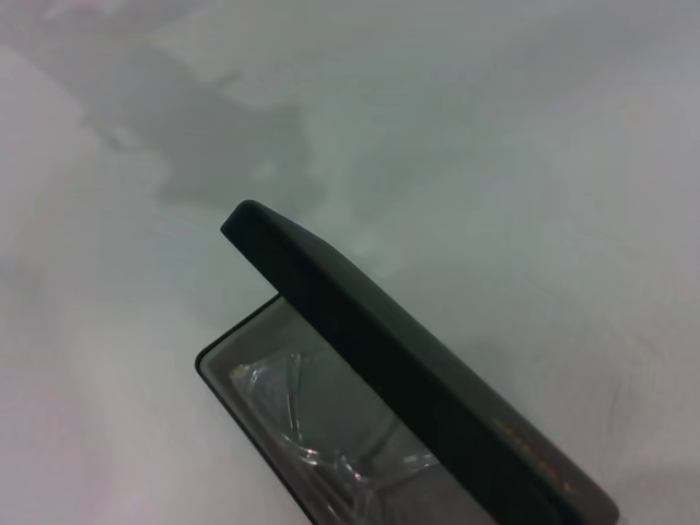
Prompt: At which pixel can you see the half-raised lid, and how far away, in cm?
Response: (416, 371), 18.4 cm

